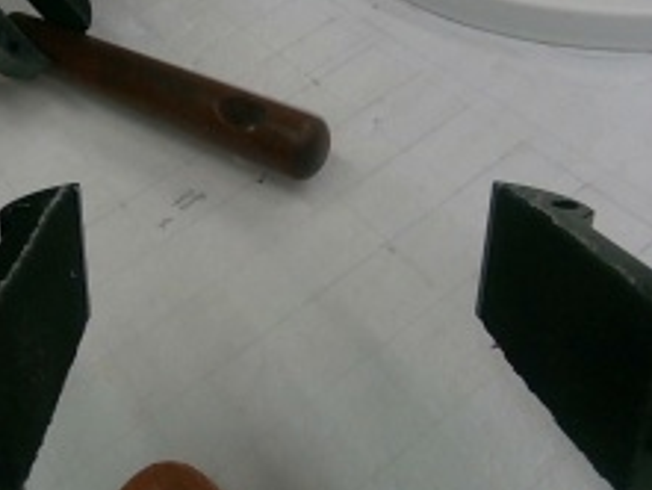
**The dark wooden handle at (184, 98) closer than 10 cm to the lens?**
nope

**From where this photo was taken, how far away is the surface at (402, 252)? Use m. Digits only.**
0.164

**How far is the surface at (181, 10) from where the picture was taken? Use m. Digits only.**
0.227

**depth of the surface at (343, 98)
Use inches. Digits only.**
7.6

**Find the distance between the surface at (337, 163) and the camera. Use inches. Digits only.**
7.1

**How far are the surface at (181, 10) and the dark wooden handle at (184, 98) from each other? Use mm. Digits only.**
68

